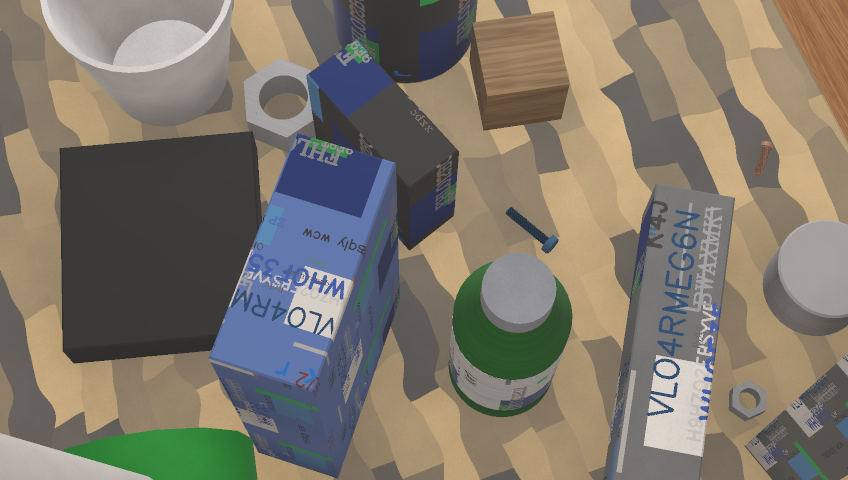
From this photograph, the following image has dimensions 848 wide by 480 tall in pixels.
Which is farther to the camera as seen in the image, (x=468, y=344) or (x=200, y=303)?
(x=200, y=303)

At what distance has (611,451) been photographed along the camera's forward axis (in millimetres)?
647

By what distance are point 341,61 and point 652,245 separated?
6.60 inches

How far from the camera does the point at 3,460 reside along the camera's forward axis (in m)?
0.394

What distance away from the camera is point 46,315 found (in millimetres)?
687

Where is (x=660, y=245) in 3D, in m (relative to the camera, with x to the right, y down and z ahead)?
(0.110, 0.003, 0.655)

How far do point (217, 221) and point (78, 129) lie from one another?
0.330ft

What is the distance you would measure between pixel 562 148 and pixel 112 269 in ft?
0.765

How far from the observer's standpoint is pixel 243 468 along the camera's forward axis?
0.536 metres

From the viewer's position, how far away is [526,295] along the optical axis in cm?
56.4

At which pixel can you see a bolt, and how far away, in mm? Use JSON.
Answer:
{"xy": [533, 230], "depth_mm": 697}

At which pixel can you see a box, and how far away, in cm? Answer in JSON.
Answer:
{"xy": [388, 133], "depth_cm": 63.1}

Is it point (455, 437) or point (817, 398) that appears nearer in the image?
point (817, 398)

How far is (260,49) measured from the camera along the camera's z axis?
737mm

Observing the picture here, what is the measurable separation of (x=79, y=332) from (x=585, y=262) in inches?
9.73

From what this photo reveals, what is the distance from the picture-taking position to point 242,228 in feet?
2.221

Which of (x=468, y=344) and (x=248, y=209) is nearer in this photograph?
(x=468, y=344)

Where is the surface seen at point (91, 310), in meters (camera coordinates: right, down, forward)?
(-0.157, 0.033, 0.663)

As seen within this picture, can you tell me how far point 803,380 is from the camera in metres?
0.679
